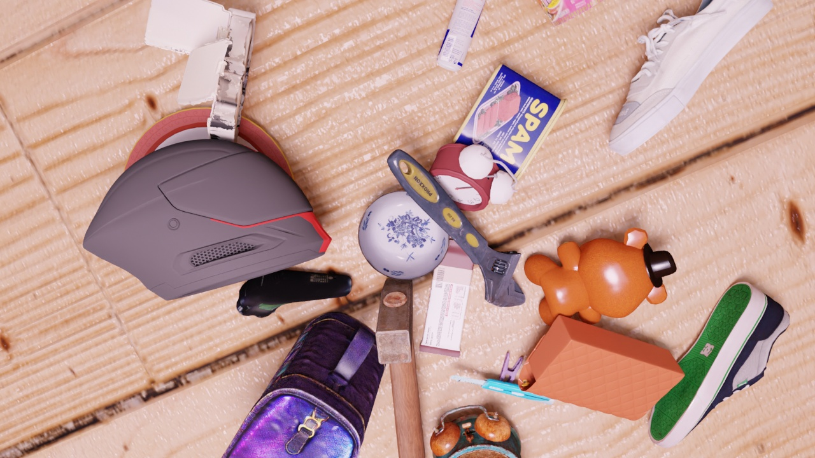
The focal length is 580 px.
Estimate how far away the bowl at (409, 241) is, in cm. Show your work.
Edges: (368, 207), (431, 271)
Physical size across the line of sight ≈ 11.5 cm
Apparent size = √((431 − 368)² + (271 − 207)²) = 90 px
Depth = focal length × physical size ÷ apparent size = 580 × 11.5 ÷ 90 = 74.1 cm
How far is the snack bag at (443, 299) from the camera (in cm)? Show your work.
Edges: (453, 240), (433, 353)
Physical size across the line of sight ≈ 15.2 cm
Apparent size = √((453 − 433)² + (353 − 240)²) = 115 px
Depth = focal length × physical size ÷ apparent size = 580 × 15.2 ÷ 115 = 76.7 cm
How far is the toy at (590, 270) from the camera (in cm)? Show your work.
Edges: (530, 282), (669, 253)
Physical size across the line of sight ≈ 17.5 cm
Apparent size = √((669 − 530)² + (282 − 253)²) = 142 px
Depth = focal length × physical size ÷ apparent size = 580 × 17.5 ÷ 142 = 71.5 cm
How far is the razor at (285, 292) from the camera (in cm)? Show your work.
Edges: (236, 306), (350, 277)
Physical size across the line of sight ≈ 15.6 cm
Apparent size = √((350 − 236)² + (306 − 277)²) = 118 px
Depth = focal length × physical size ÷ apparent size = 580 × 15.6 ÷ 118 = 76.7 cm
